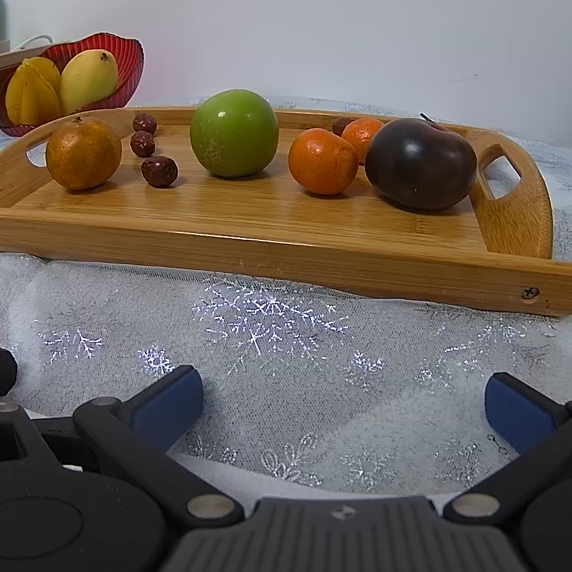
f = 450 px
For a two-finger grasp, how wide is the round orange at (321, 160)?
4.2 centimetres.
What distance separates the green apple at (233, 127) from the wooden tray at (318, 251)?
12.4 centimetres.
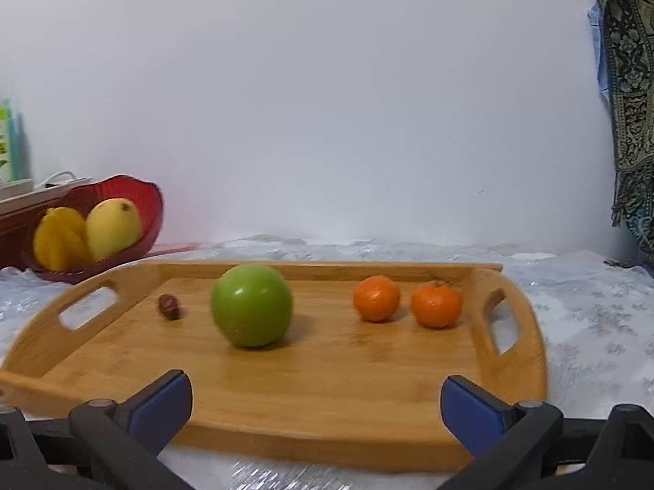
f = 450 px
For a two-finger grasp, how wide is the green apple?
5.6 centimetres.
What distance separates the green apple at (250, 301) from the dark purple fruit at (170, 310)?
10.3 centimetres.
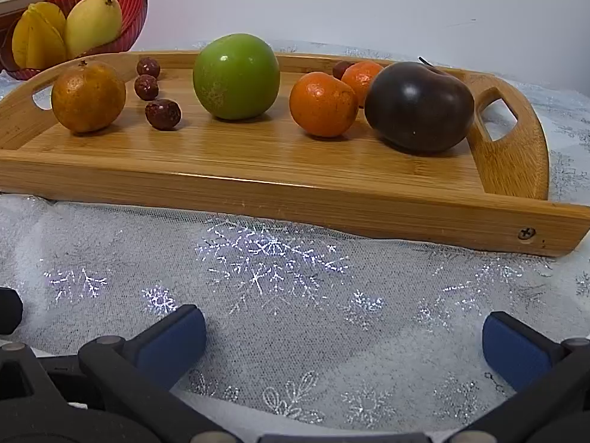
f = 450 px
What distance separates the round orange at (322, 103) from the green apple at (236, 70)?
6.0 centimetres.
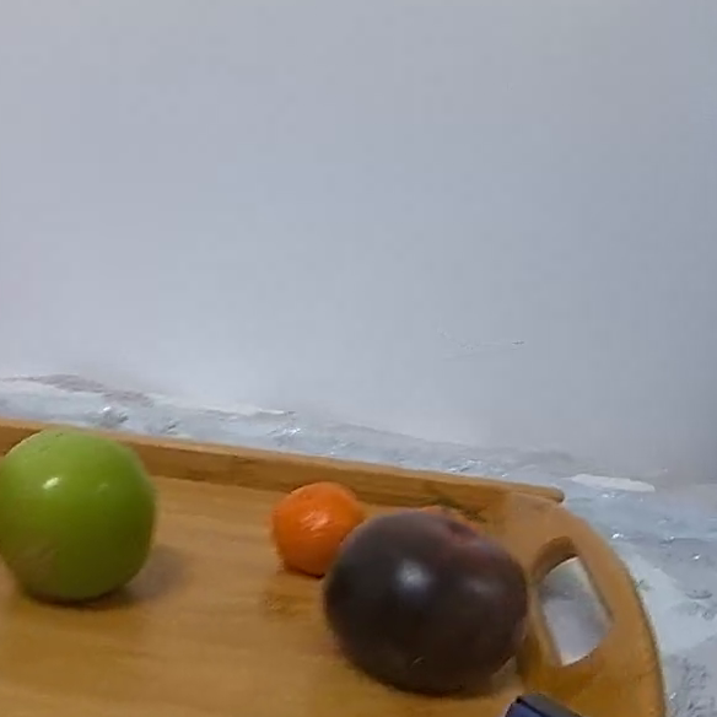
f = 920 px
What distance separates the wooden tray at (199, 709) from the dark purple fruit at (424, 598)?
7.2 centimetres.
